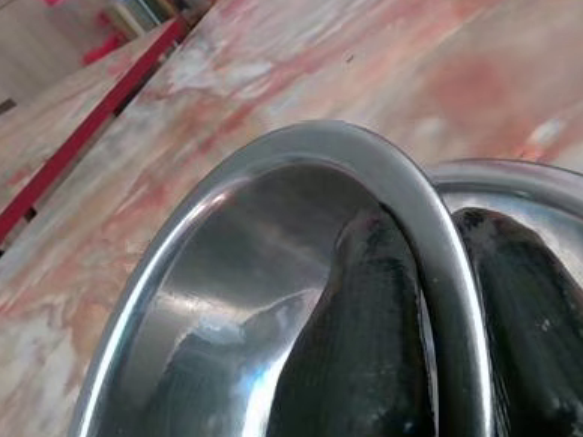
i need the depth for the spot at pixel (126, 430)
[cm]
15.3
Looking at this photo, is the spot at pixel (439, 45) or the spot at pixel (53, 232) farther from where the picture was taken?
spot at pixel (53, 232)
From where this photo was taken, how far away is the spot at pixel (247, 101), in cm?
46.9
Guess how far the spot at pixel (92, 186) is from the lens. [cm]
54.9
